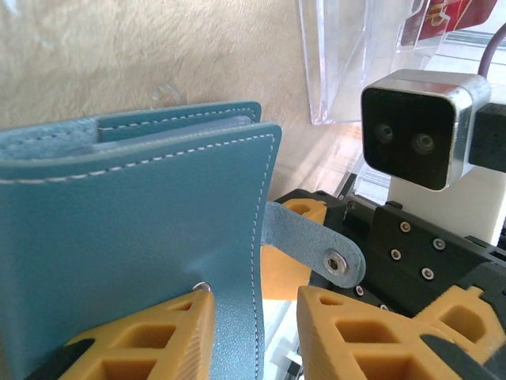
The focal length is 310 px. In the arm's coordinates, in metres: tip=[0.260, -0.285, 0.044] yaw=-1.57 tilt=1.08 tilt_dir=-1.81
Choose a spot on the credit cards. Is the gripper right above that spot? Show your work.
Credit cards: at (454, 16)
Spot straight below the gripper: (167, 257)
Error right in the image ≈ 0.208 m
Error up in the image ≈ 0.051 m
Image right, in the arm's axes = (cos(yaw), sin(yaw)) = (cos(-1.57), sin(-1.57)) = (0.001, -1.000)
Image up, in the arm's axes = (-sin(yaw), cos(yaw)) = (1.000, 0.001)
Move = error right × image right + error up × image up = 0.208 × (0.001, -1.000) + 0.051 × (1.000, 0.001) = (0.051, -0.208) m
Target = tip + move = (0.260, -0.285) + (0.051, -0.208) = (0.311, -0.493) m
Length of the move = √(0.051² + (-0.208)²) = 0.214 m
Lined up (within 0.02 m)? 0.214 ≥ 0.02, so no
